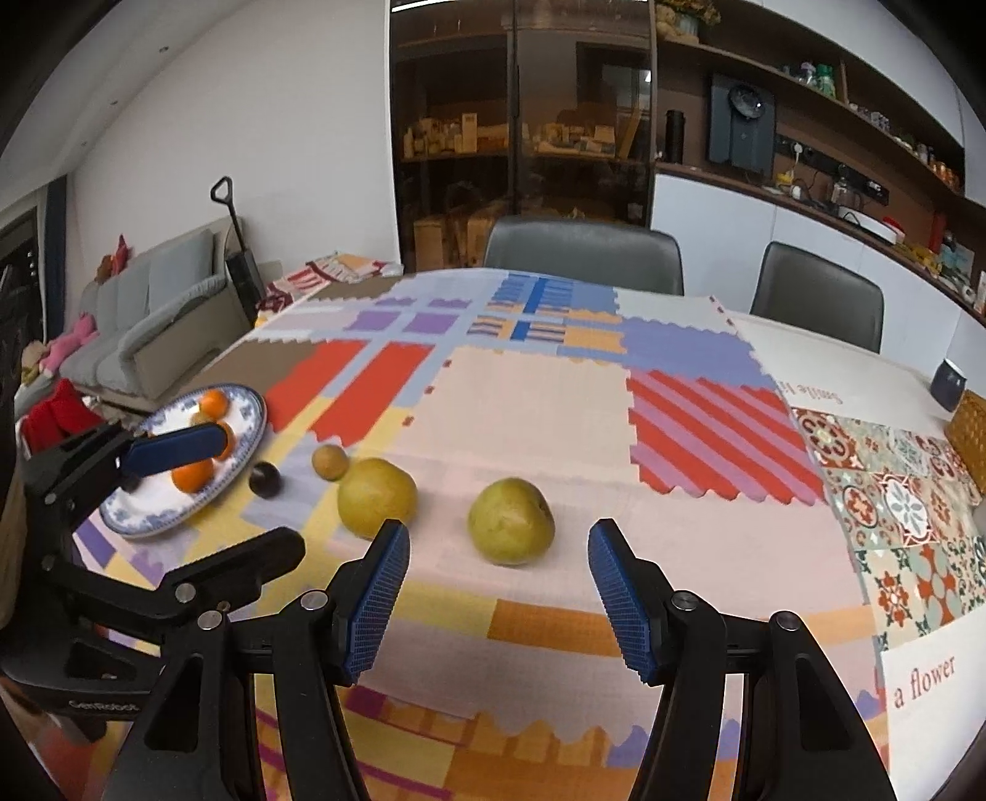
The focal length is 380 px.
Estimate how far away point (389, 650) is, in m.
0.170
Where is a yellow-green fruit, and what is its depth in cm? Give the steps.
Position in the image: (511, 524)
Endpoints: (494, 482), (526, 562)
Apparent span = sqrt((526 - 494)**2 + (562 - 482)**2) = 86 px
Real span ~ 4.6 cm
Depth = focal length * real span / apparent span = 380 * 4.6 / 86 = 20.3 cm
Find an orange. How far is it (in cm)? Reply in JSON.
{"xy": [193, 477], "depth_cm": 22.7}
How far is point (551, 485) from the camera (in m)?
0.263
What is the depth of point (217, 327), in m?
1.614
